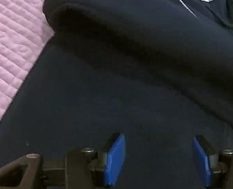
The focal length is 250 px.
[INFO] pixel x=217, y=12 vs the dark hoodie at x=148, y=55 closest: dark hoodie at x=148, y=55
[INFO] viewer distance to pixel x=72, y=23 (millimeters): 264
[INFO] closest to lens, pixel x=90, y=79 or pixel x=30, y=116: pixel x=30, y=116
[INFO] distance from camera to pixel x=35, y=84 (millimeters): 234
[INFO] pixel x=12, y=121 depth estimate (millimeters): 211
[INFO] pixel x=118, y=92 observed depth (millimeters): 264
[INFO] true distance pixel x=30, y=116 to the dark hoodie at x=148, y=55 (millimeters): 143
[INFO] pixel x=12, y=121 → pixel x=217, y=12 length (millimeters): 363
